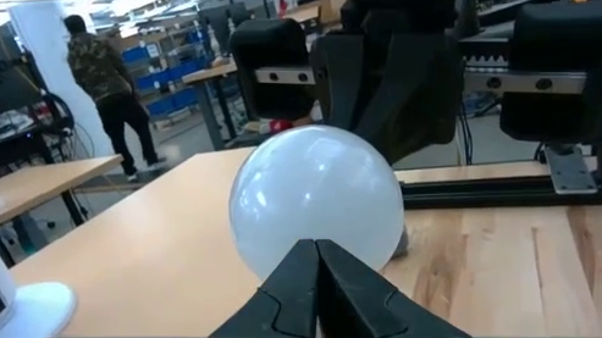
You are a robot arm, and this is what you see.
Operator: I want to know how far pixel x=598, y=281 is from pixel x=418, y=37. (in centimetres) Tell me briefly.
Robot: The distance from pixel x=598, y=281 to pixel x=418, y=37 is 41.3 centimetres.
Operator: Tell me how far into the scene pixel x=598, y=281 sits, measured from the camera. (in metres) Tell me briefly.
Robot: Measured from the camera, pixel x=598, y=281 is 0.439 metres away.
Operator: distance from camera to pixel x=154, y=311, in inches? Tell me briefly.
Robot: The z-distance from the camera to pixel x=154, y=311 is 22.4 inches.
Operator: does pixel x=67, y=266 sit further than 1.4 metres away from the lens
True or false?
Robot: false
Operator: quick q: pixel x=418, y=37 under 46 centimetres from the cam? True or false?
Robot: true
